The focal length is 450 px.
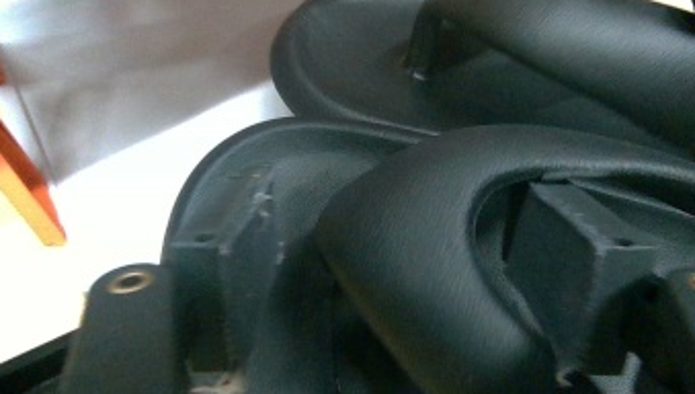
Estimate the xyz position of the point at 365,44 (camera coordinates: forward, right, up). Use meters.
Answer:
(0.219, 0.009, 0.076)

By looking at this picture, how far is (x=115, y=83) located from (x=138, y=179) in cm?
6.4

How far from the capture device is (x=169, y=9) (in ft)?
0.82

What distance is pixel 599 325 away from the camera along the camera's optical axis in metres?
0.07

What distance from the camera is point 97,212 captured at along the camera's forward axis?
17.8 centimetres

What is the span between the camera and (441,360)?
76mm

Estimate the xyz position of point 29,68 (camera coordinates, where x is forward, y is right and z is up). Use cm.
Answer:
(22.6, -16.3, 6.6)

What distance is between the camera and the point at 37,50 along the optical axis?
0.769 ft

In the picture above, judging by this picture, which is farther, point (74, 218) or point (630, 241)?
point (74, 218)

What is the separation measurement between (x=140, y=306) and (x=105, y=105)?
18.0 cm

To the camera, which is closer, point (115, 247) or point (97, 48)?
point (115, 247)

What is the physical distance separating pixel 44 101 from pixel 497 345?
0.23m

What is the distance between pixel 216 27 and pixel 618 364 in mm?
234

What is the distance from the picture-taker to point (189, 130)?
0.20 meters

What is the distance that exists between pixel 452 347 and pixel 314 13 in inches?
7.81

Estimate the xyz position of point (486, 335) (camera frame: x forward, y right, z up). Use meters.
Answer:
(0.074, 0.023, -0.023)

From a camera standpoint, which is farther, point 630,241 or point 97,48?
point 97,48

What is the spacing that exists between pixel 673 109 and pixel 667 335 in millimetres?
108

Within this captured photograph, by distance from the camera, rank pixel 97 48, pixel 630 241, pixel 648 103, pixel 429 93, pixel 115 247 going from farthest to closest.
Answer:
pixel 97 48
pixel 429 93
pixel 115 247
pixel 648 103
pixel 630 241

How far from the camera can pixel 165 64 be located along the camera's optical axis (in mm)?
224

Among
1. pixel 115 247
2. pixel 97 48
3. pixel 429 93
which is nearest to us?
pixel 115 247

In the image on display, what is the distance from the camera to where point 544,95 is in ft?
0.60

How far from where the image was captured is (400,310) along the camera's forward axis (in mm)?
81
